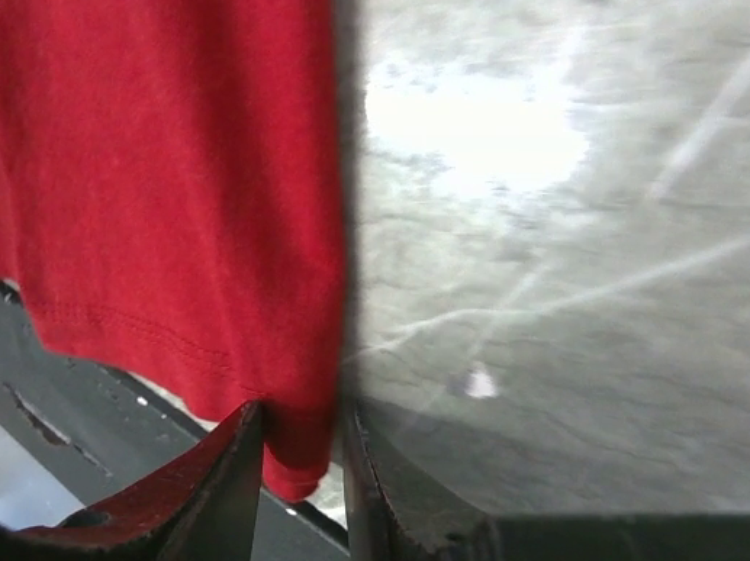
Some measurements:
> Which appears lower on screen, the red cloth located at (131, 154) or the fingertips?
the fingertips
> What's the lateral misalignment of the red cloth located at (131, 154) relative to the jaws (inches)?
left 1.9 inches
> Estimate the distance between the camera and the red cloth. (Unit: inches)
approx. 6.3 inches
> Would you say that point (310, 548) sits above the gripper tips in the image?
no
